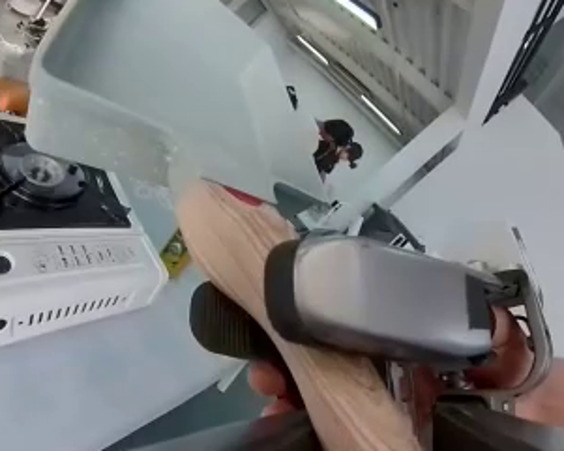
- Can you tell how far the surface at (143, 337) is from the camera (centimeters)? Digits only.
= 40.3
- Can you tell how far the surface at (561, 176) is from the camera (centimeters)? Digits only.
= 266.6
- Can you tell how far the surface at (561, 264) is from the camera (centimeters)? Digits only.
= 253.5
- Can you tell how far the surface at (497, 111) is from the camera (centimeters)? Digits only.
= 317.9
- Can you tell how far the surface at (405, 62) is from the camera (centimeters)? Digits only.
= 329.6
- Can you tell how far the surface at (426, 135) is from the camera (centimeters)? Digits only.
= 279.1
